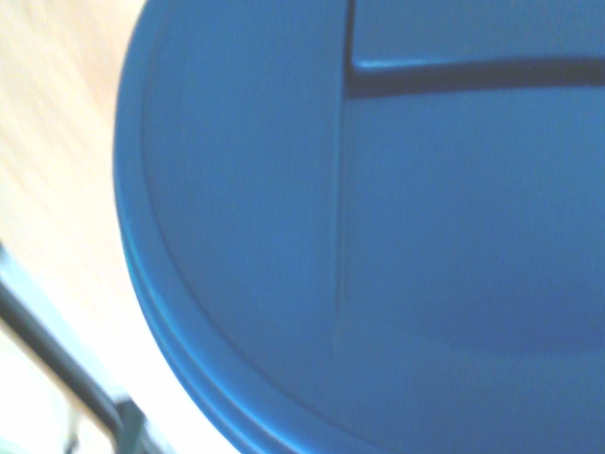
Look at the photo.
By what amount is pixel (129, 437) deeper than pixel (24, 18) in mm? Reply in plain English.
Relative to the camera, pixel (129, 437) is deeper than pixel (24, 18) by 149 millimeters.

Which is the more faraway one, pixel (88, 66) or pixel (135, 400)? Reply in plain English.
Comparing pixel (88, 66) with pixel (135, 400), the object at greater depth is pixel (135, 400).

I'm checking: pixel (17, 287) further than 900 millimeters from the camera?
no

